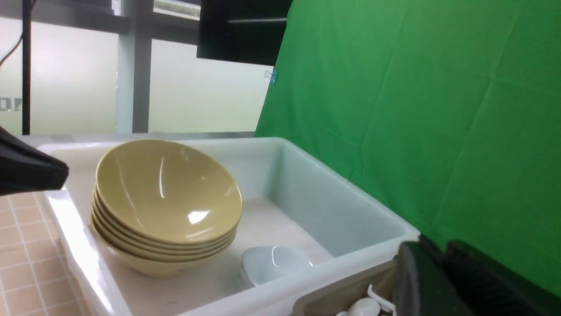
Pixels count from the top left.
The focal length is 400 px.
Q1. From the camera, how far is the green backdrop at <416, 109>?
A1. 0.7 m

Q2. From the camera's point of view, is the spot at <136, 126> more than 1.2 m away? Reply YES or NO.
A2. YES

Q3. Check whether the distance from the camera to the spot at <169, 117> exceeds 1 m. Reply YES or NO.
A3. YES

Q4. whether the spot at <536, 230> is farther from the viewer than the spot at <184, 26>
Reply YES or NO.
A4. NO

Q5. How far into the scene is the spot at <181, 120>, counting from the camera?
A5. 2.0 m

